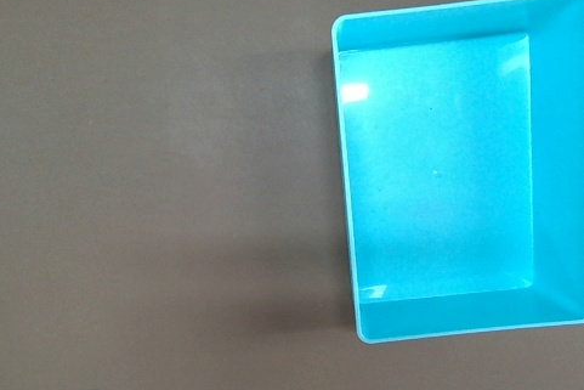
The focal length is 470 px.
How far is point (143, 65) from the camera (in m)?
0.538
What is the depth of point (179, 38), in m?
0.533
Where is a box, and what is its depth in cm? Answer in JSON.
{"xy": [455, 10], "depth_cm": 44.1}
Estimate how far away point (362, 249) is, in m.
0.568
